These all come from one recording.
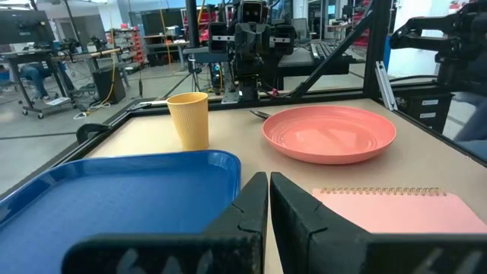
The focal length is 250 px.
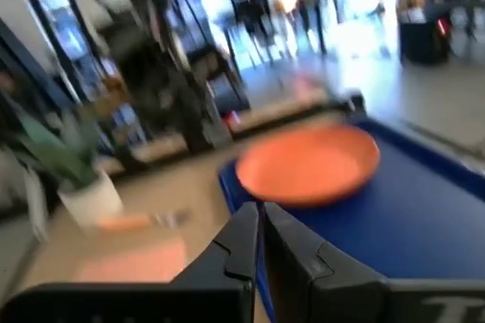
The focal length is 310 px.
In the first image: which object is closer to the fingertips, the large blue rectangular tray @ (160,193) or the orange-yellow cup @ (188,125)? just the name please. large blue rectangular tray
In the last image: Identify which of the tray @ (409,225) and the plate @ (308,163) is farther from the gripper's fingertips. plate
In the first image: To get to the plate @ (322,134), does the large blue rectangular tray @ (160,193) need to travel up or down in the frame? up
